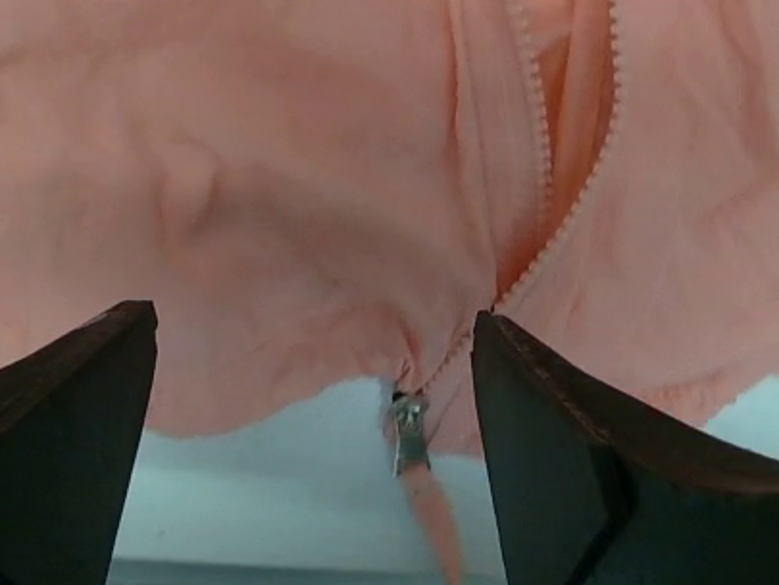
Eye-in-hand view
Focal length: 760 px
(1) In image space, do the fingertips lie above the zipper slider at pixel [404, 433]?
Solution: Yes.
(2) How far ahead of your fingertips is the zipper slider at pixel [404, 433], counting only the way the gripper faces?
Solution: 1.4 cm.
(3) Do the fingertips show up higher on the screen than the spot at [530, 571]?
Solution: Yes.
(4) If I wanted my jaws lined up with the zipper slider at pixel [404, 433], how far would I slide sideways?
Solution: Right 2.5 cm.
